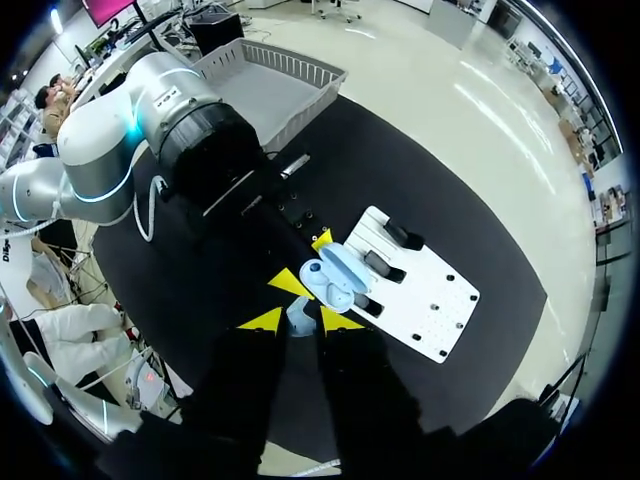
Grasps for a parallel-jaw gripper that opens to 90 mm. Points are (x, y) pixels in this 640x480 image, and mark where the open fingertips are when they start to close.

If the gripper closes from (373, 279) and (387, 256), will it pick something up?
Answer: Yes

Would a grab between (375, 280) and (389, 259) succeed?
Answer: Yes

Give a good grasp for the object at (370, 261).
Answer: [[372, 279], [387, 256]]

